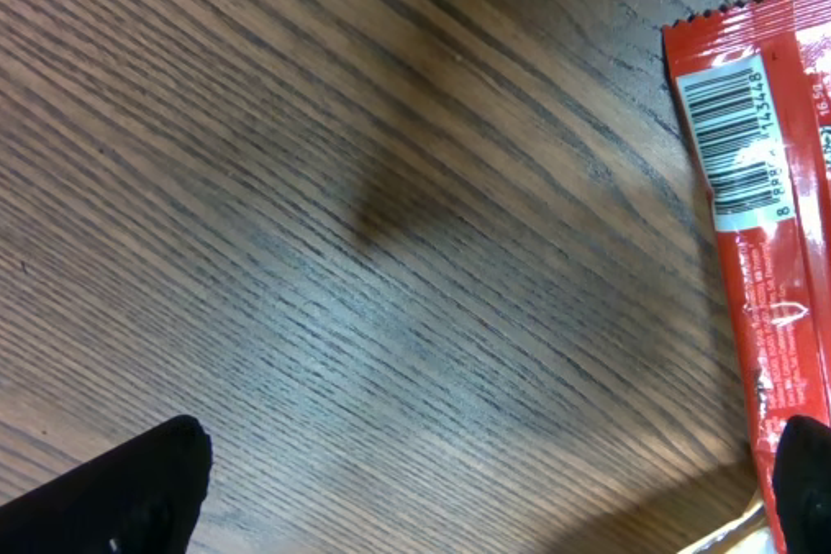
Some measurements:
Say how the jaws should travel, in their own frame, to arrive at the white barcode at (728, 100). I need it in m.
The TCP reaches the white barcode at (728, 100) after a tool-frame translation of 0.049 metres to the right, 0.055 metres up and 0.036 metres forward.

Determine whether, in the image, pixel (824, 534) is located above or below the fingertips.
Pixel (824, 534) appears below the fingertips in the image.

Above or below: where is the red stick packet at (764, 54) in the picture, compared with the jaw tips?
The red stick packet at (764, 54) appears above the jaw tips in the picture.

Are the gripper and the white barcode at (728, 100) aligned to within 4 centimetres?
No.

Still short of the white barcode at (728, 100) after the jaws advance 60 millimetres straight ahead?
No.

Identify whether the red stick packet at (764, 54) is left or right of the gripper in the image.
Should be right.

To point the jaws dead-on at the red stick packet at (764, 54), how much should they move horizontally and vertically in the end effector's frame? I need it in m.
Shift 0.054 metres to the right and 0.063 metres up.

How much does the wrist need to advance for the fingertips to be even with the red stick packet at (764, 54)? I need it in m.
Around 0.037 metres to go.

